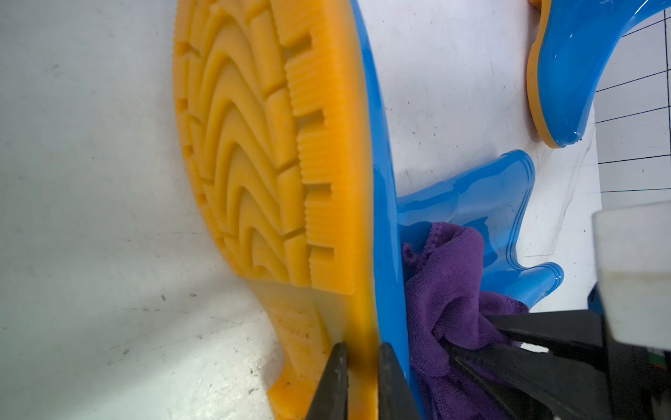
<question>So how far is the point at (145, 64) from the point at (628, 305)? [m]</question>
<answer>Looks like 0.190 m.</answer>
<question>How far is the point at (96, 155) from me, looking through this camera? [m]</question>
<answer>It's 0.100 m away.</answer>
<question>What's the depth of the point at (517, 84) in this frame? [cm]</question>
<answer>It's 28.1 cm away.</answer>
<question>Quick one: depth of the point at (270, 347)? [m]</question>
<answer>Looks like 0.134 m.</answer>
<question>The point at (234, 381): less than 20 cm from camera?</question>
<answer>yes</answer>
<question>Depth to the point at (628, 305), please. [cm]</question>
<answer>Approximately 7.4 cm.</answer>
